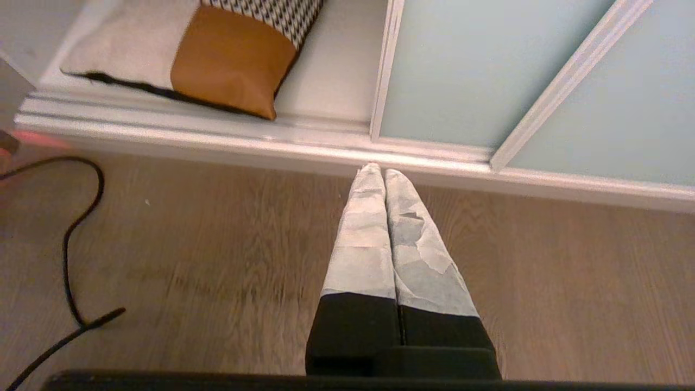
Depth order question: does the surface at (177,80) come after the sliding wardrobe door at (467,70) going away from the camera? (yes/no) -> Yes.
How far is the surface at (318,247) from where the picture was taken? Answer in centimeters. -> 70.9 centimeters.
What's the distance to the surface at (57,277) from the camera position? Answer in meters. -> 0.664 meters.
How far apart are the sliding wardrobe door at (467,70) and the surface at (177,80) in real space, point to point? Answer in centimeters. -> 51.3 centimeters.
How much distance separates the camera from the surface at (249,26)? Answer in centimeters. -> 67.1 centimeters.
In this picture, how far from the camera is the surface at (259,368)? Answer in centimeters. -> 61.7 centimeters.
